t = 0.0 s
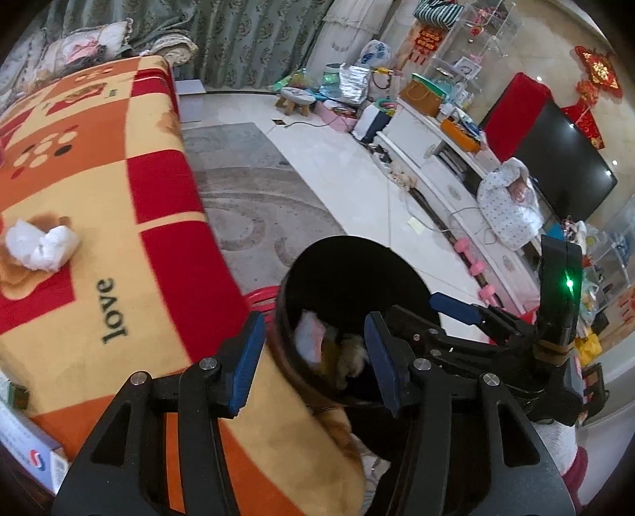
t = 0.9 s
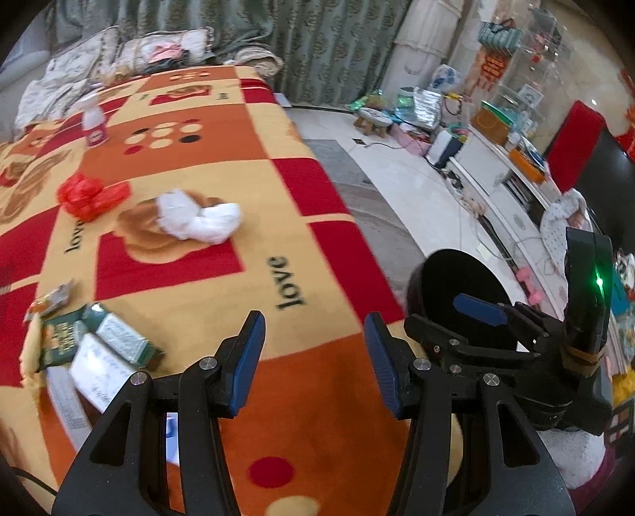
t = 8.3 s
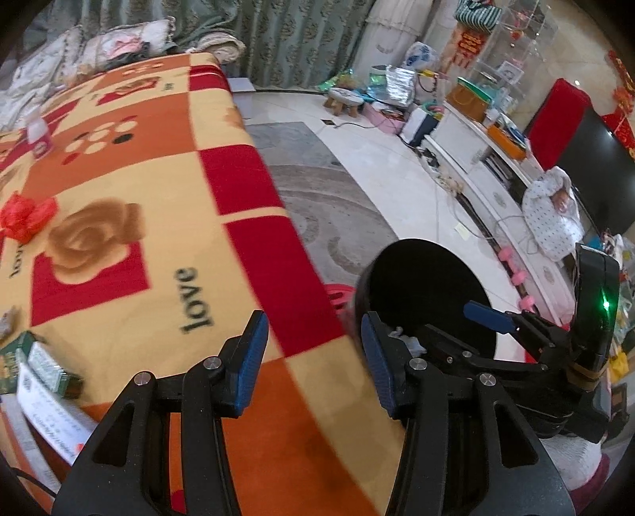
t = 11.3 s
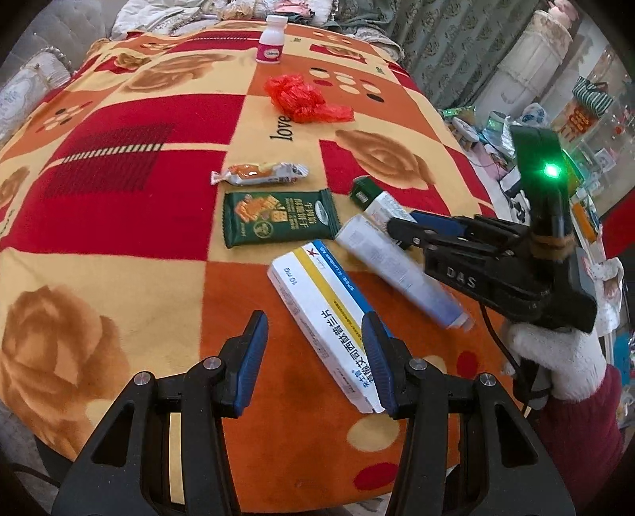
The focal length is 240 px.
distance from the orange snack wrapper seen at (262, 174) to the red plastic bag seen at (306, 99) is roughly 13.0 centimetres
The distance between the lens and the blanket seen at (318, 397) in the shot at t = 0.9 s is 16.9 centimetres.
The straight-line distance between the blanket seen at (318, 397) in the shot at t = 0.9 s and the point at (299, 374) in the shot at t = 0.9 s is 2.3 centimetres.
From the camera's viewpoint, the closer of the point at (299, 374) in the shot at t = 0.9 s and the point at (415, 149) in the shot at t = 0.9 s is the point at (299, 374) in the shot at t = 0.9 s.
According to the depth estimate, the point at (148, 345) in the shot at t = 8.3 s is 14.4 centimetres from the camera.
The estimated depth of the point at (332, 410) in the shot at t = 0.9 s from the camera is 16.4 centimetres.
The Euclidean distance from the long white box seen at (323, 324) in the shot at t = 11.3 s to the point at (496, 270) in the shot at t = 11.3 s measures 10.8 centimetres.
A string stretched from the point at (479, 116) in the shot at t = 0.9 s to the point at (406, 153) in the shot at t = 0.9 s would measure 65.7 centimetres.
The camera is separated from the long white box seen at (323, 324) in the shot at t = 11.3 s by 14.9 centimetres.
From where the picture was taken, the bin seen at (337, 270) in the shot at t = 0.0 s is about 32.6 centimetres away.
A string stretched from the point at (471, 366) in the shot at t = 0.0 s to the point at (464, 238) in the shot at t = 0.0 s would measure 142.8 centimetres.
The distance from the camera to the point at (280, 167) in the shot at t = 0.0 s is 113.0 centimetres.
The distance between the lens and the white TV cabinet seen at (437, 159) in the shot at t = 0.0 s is 129.7 centimetres.
